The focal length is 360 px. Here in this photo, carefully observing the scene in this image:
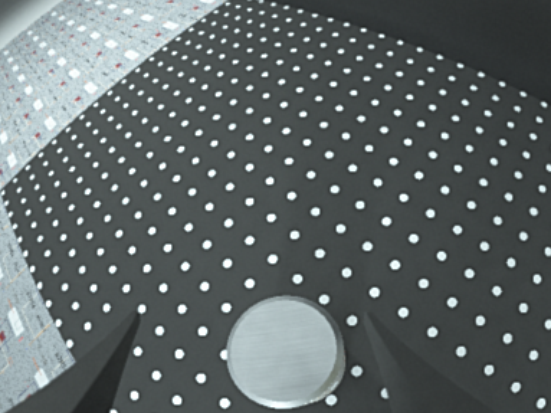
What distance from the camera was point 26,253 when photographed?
428 millimetres

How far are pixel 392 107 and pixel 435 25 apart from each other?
0.21 meters

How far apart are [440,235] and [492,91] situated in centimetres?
23.0

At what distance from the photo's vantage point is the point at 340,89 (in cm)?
46.0

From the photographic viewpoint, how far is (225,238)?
38.6 cm

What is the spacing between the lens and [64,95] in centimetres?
202.8

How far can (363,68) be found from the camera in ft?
1.55

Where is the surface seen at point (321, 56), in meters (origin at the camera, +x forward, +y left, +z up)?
(0.502, -0.071, 0.221)

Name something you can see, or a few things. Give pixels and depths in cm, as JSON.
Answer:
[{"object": "can", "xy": [285, 353], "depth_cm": 21.1}]

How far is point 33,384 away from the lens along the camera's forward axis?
1.09m

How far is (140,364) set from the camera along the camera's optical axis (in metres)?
0.33

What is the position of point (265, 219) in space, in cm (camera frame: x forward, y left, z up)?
(38.8, 1.1, -1.4)

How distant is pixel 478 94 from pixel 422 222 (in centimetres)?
20.9

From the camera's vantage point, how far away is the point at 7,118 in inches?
82.34
